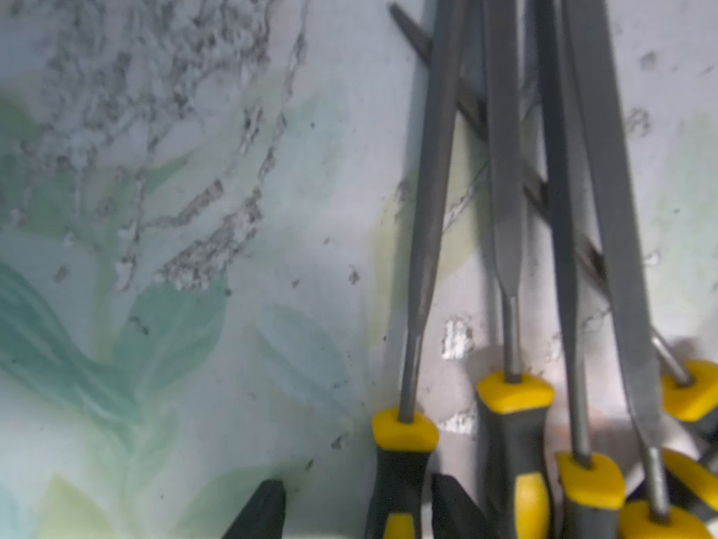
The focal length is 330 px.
The depth of the table near (103, 337) is 8 cm.
The point at (15, 522) appears at a camera distance of 9 cm.
Measured from the camera, the point at (193, 211) is 8 cm away.
The point at (691, 222) has a depth from the camera of 8 cm.
The point at (585, 72) is at a depth of 7 cm.
Measured from the camera, the point at (43, 466) is 9 cm away.
A string stretched from the point at (433, 491) to the table near (103, 337) would measure 9 cm.
